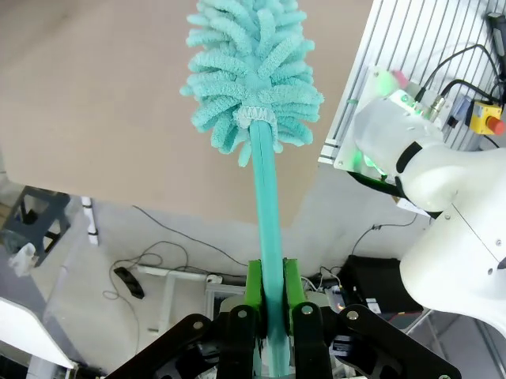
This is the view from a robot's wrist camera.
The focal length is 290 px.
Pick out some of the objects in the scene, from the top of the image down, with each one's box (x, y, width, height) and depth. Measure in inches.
- dark gray plastic stool: [0, 186, 70, 81], 47.3 in
- black box: [338, 256, 86, 73], 66.8 in

